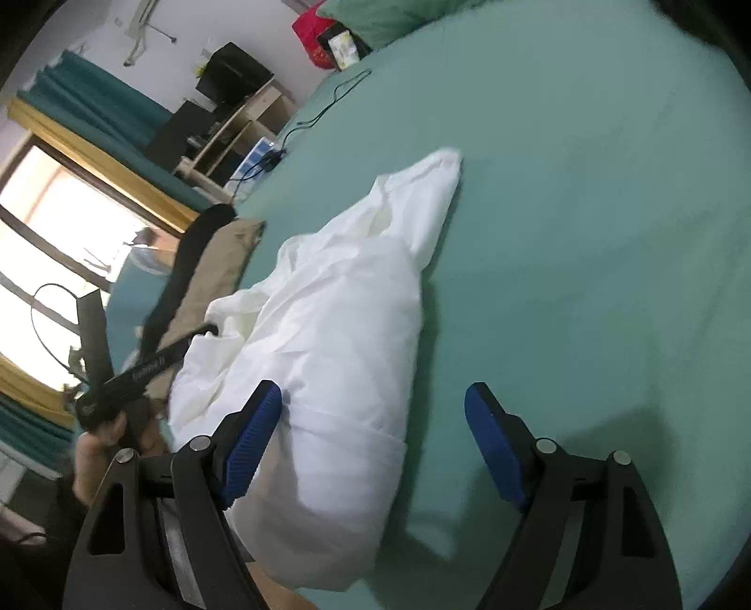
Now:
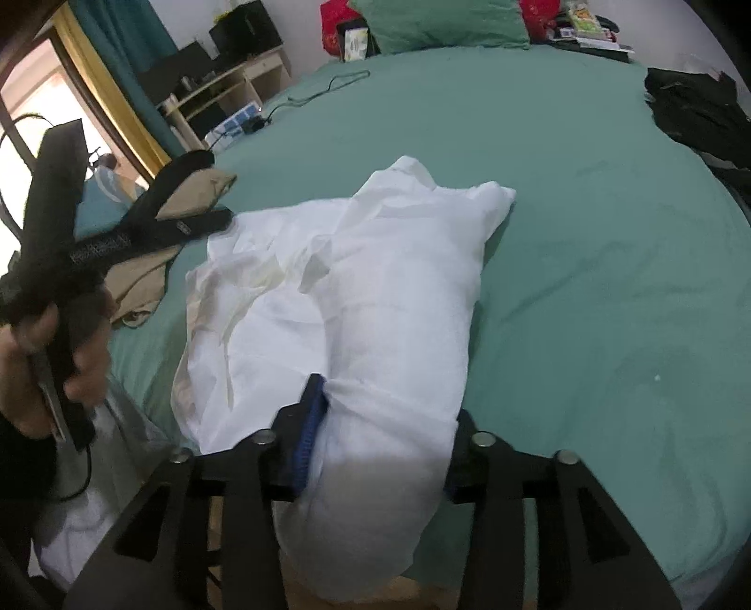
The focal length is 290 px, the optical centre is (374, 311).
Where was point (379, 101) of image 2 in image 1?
[389, 94]
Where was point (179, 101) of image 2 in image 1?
[192, 161]
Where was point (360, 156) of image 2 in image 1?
[390, 161]
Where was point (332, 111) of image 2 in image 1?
[344, 122]
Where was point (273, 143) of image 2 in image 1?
[293, 175]
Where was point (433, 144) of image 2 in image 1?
[473, 121]
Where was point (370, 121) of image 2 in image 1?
[388, 118]
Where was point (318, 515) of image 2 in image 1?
moved
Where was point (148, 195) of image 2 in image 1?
[176, 270]
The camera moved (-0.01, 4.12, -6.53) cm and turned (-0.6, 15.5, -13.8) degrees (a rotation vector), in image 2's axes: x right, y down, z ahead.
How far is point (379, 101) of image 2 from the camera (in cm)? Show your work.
Same point in image 1: (389, 94)
Lens distortion: too large to triangulate
Depth by eye ≈ 45.1 cm
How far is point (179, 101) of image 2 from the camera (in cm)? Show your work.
Same point in image 1: (192, 161)
Lens distortion: too large to triangulate
Depth by eye ≈ 99.2 cm
